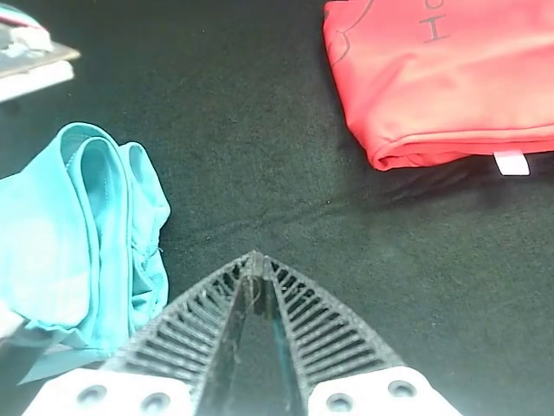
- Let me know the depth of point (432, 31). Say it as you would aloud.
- twenty-four centimetres
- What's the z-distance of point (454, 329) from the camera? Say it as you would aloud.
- twenty-one centimetres
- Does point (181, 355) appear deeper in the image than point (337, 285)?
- no
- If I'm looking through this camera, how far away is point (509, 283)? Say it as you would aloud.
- twenty-one centimetres
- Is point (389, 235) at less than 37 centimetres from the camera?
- yes
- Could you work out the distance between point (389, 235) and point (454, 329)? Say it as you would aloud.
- six centimetres
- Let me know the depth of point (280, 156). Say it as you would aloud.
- twenty-six centimetres
